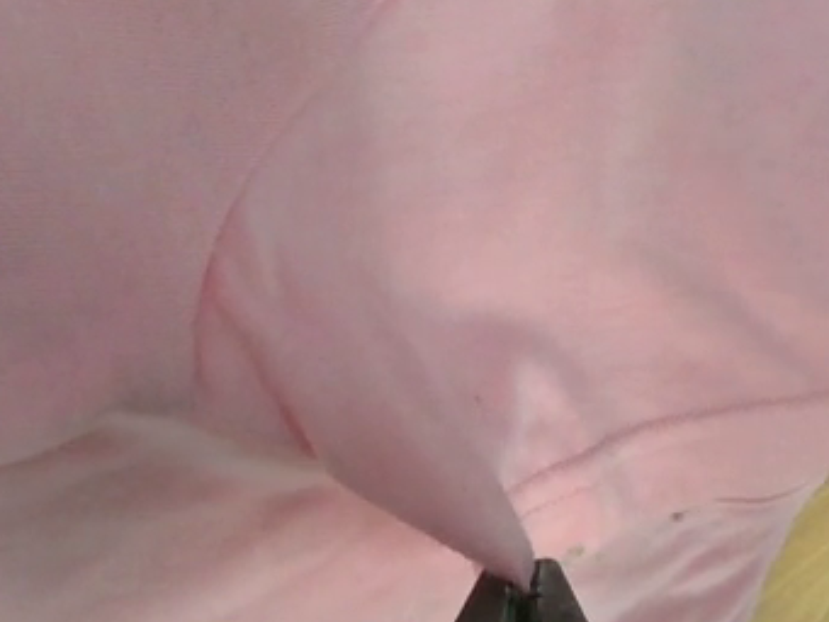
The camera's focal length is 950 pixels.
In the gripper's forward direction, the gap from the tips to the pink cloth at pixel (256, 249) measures 0.9 inches.
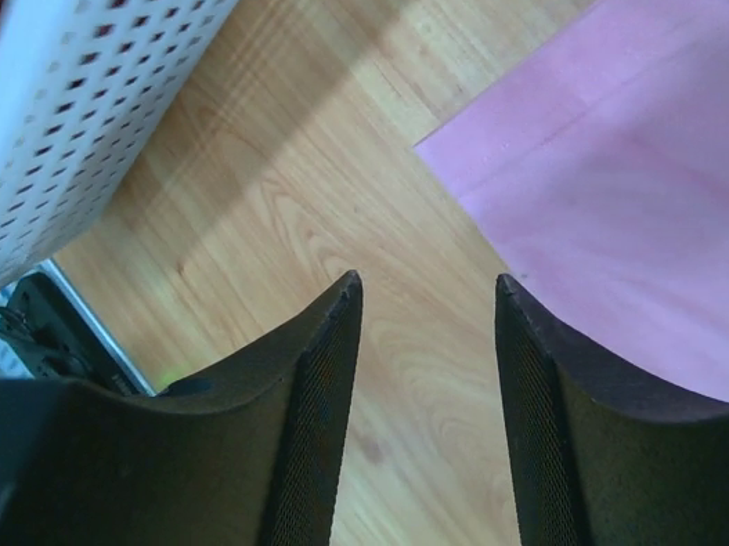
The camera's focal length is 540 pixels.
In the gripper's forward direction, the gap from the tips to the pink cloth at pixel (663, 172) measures 1.4 inches.
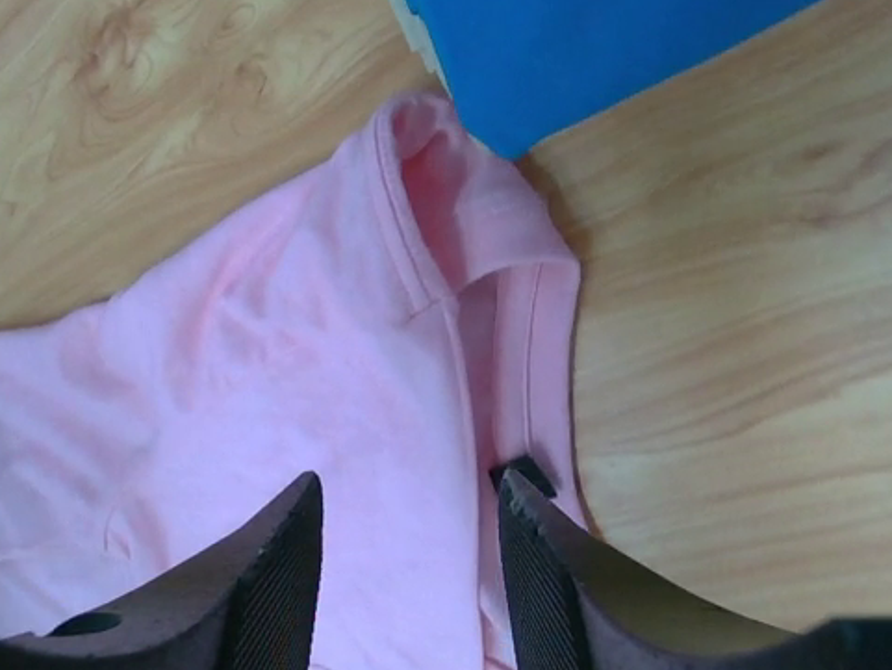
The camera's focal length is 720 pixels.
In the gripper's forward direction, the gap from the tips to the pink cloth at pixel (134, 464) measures 3.6 inches.
